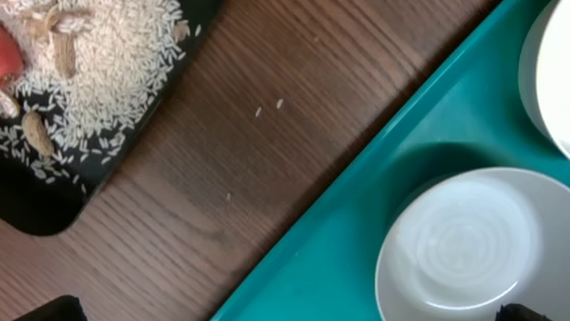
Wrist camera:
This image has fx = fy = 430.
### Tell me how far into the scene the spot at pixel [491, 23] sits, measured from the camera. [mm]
roughly 224 millimetres

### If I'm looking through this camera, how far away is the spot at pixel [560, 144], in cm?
roughly 20.2 centimetres

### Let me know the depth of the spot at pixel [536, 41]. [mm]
roughly 208 millimetres

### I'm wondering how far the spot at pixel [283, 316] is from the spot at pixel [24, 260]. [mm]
roughly 179 millimetres

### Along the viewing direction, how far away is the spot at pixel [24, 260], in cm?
roughly 29.0 centimetres

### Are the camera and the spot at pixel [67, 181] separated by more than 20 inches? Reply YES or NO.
NO

